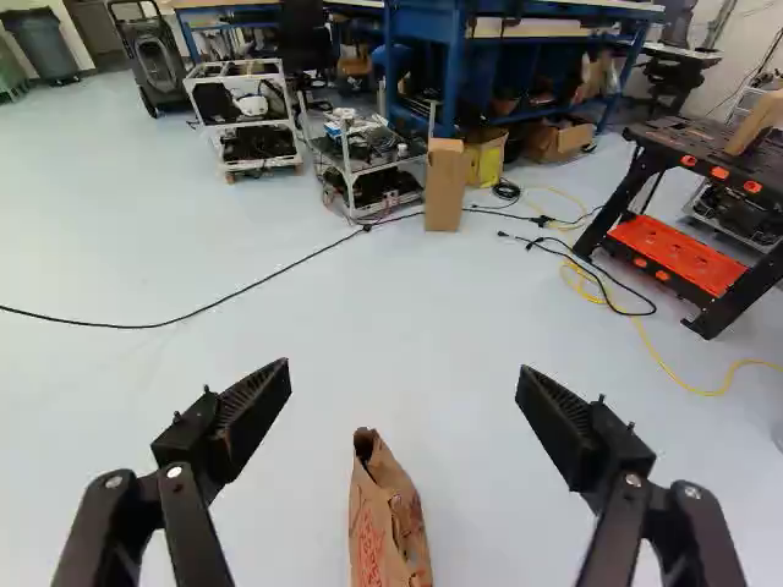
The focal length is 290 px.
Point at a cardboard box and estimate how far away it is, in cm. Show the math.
Location: (444, 190)
Opposite edges: (426, 183), (464, 186)
Apparent size = √((464 - 426)² + (186 - 183)²) = 38 px
Actual size ≈ 19.8 cm
Depth = focal length · actual size / apparent size = 290 · 19.8 / 38 = 151.1 cm
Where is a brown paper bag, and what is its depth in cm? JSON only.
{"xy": [387, 538], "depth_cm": 53.7}
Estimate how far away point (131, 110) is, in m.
3.138
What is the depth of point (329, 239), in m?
1.624
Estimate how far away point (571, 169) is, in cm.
227.8
